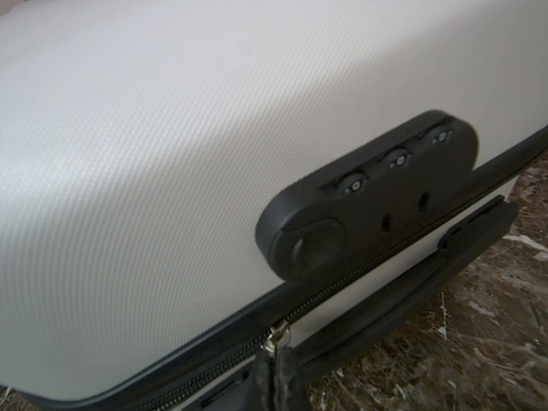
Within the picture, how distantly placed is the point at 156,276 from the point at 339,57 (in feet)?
0.243

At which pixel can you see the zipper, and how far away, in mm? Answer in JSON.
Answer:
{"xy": [181, 382], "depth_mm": 91}

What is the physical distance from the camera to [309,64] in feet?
0.243

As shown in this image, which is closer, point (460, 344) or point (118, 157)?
point (118, 157)

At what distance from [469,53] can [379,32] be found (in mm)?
36

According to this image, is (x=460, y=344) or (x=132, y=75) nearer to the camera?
(x=132, y=75)

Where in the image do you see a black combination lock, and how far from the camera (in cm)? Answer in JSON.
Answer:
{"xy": [373, 193], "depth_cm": 8.4}

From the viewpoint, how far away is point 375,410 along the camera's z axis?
0.178m

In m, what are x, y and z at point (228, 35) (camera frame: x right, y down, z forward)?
(-0.013, -0.045, 0.078)

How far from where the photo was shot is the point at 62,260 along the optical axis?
2.45 inches

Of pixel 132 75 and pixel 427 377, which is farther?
pixel 427 377

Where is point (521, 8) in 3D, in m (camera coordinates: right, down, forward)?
(0.084, -0.063, 0.093)

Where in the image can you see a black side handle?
(474, 232)

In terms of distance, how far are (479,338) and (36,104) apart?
259mm

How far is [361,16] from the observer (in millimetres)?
80

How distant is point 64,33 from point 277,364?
120 mm

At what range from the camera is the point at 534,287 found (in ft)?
0.660

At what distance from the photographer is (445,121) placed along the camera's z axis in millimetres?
91

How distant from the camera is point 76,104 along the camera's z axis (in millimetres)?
68

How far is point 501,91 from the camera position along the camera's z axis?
10.5 cm
